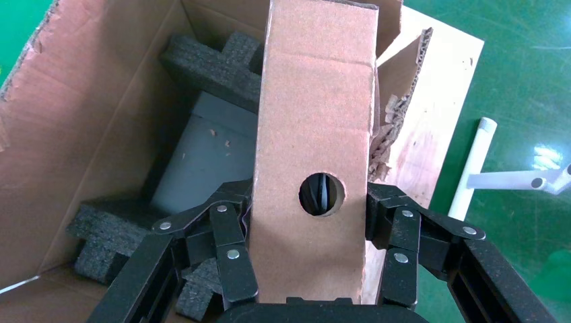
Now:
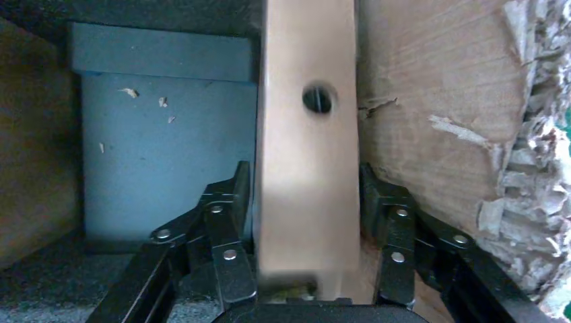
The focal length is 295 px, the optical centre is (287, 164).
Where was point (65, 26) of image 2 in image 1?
[198, 91]
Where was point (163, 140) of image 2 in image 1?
[218, 164]
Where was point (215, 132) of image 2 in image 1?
[249, 170]
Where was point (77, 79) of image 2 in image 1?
[189, 116]
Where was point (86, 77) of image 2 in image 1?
[193, 116]
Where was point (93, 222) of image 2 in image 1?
[158, 196]
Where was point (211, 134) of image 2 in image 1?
[246, 171]
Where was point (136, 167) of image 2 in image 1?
[196, 174]
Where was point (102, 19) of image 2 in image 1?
[218, 95]
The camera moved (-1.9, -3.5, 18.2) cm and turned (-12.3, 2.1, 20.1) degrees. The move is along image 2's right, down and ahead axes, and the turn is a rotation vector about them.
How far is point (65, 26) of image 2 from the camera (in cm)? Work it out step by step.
Match in image 1: (198, 91)
Lens distortion: small
With the camera's turn undone = (198, 91) rotated by (12.3, -2.1, -20.1) degrees = (147, 60)
Disparity in x = 147 − 65 = 82 px
Pixels from centre = 147 − 287 = -140 px
Depth = (focal length × move right − pixels from centre × move ahead) / disparity = (295 × (-1.9) − (-140) × 18.2) / 82 = (-560.5 − (-2548)) / 82 = 1987.5 / 82 = 24.2 cm
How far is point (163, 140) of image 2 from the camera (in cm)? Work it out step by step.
Match in image 1: (218, 164)
Lens distortion: small
With the camera's turn undone = (218, 164) rotated by (12.3, -2.1, -20.1) degrees = (199, 127)
Disparity in x = 199 − 163 = 36 px
Pixels from centre = 199 − 287 = -88 px
Depth = (focal length × move right − pixels from centre × move ahead) / disparity = (295 × (-1.9) − (-88) × 18.2) / 36 = (-560.5 − (-1601.6)) / 36 = 1041.1 / 36 = 28.9 cm
